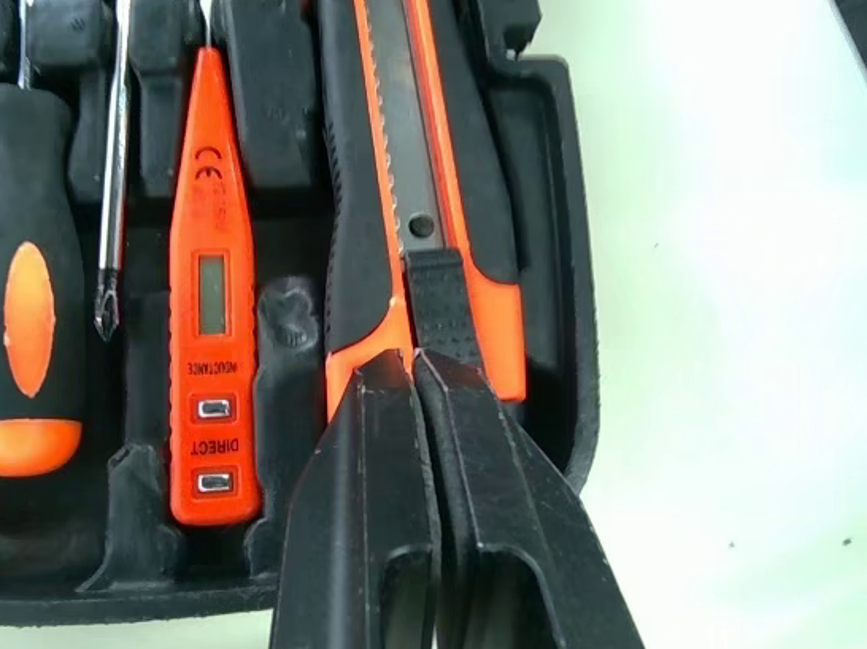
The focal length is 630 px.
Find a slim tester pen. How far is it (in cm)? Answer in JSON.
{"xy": [210, 291], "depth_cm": 12.8}
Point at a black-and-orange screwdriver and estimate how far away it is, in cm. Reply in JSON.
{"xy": [21, 297], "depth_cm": 12.2}
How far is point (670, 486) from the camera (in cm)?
14.4
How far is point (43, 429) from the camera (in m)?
0.119
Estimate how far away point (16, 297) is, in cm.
12.2
